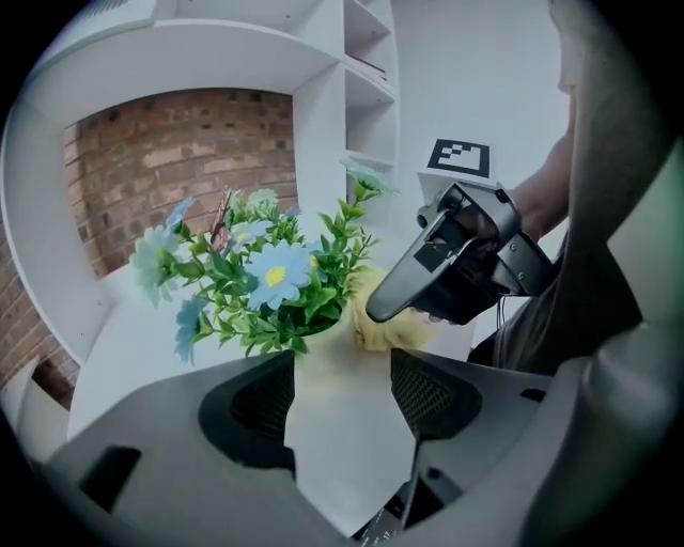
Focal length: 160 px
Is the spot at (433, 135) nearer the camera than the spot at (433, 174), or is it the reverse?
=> the spot at (433, 174)
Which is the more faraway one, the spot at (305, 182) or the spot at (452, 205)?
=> the spot at (305, 182)
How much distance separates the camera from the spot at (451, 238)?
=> 10.7 centimeters
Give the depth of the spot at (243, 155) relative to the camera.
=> 41.7 centimeters
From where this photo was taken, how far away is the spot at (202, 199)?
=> 38.5 centimeters
